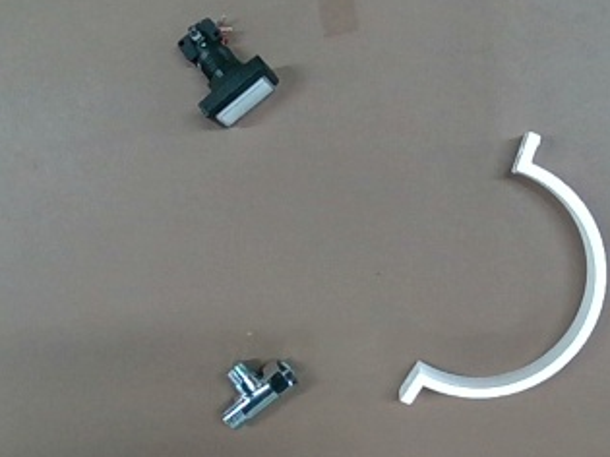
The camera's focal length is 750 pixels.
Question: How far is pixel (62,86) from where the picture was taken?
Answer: around 531 millimeters

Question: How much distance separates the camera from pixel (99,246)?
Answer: around 534 millimeters

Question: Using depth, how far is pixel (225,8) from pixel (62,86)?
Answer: around 124 millimeters

